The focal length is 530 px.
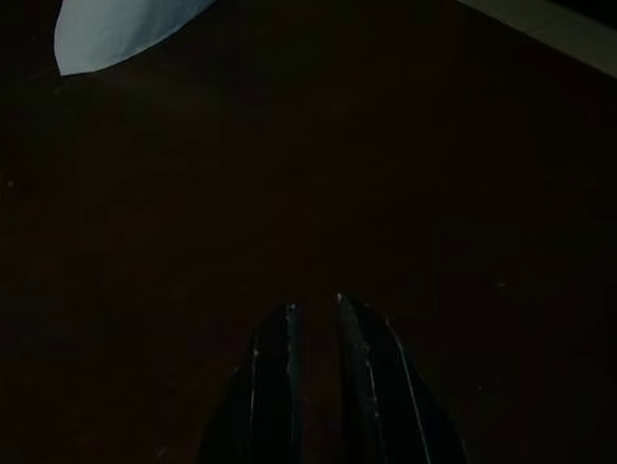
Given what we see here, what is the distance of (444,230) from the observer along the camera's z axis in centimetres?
24.2

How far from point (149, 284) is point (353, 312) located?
13.9cm

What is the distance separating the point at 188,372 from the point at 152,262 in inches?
2.16

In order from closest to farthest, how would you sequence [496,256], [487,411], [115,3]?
[487,411] < [496,256] < [115,3]

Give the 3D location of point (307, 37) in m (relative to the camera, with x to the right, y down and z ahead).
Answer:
(-0.001, -0.129, 0.359)

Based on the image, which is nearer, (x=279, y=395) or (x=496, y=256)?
(x=279, y=395)

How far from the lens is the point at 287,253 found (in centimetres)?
23.0

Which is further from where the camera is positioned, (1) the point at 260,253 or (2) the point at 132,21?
(2) the point at 132,21

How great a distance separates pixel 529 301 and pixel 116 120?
0.731 ft

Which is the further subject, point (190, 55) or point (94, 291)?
point (190, 55)

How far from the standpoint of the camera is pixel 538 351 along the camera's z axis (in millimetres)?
199

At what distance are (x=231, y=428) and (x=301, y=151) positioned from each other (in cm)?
21.6

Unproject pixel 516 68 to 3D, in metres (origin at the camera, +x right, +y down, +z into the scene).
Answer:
(0.128, -0.101, 0.342)

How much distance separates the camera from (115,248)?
0.225 m

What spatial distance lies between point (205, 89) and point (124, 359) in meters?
0.179

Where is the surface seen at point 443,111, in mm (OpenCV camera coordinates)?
(76, -68, 309)

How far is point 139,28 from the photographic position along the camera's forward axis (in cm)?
32.8

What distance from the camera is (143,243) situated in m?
0.228

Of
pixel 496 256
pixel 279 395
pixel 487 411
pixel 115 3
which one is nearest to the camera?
pixel 279 395

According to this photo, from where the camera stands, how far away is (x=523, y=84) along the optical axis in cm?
32.9

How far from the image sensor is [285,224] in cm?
24.1

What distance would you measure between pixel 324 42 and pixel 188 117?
4.60 inches

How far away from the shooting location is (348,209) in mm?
250
